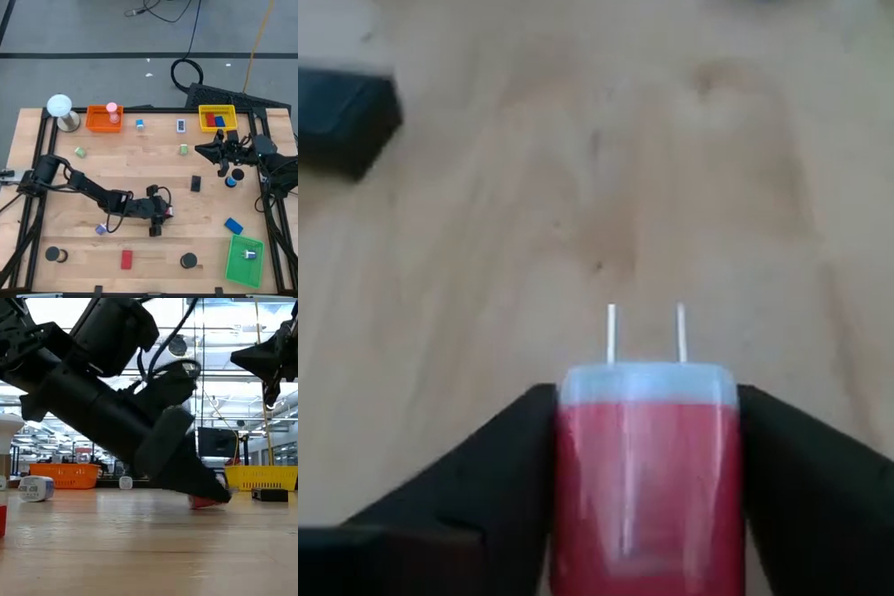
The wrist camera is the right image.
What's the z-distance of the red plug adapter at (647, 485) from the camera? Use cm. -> The red plug adapter at (647, 485) lies at roughly 8.2 centimeters from the camera.
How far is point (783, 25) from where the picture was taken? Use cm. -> Point (783, 25) lies at roughly 21.7 centimeters from the camera.
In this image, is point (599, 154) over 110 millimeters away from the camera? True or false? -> True
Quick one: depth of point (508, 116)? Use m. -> In camera coordinates, point (508, 116) has a depth of 0.186 meters.
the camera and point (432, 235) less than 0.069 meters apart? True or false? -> False
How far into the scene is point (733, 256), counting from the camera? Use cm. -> Point (733, 256) has a depth from the camera of 14.7 centimeters.
